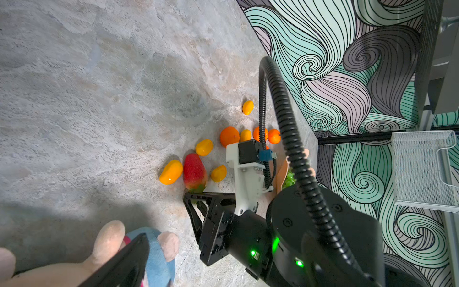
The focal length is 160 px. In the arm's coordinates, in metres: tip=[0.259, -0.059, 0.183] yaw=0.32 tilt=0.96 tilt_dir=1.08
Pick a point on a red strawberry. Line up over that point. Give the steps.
Red strawberry: at (195, 174)
Spot straight below the gripper: (131, 200)
Gap right in the picture ~ 0.081 m
Gap up in the picture ~ 0.030 m
Picture right, in the arm's axes = (cos(yaw), sin(yaw)) = (cos(0.32), sin(0.32)) = (0.949, 0.315)
Picture up, in the arm's axes = (-sin(yaw), cos(yaw)) = (-0.315, 0.949)
Move = gap right * picture right + gap up * picture up = 0.081 * (0.949, 0.315) + 0.030 * (-0.315, 0.949) = (0.067, 0.054) m
New position = tip + move = (0.259, -0.059) + (0.067, 0.054) = (0.326, -0.005) m
Length of the move = sqrt(0.067**2 + 0.054**2) = 0.086 m
Lined up before moving (within 0.02 m)? 0.086 >= 0.02, so no
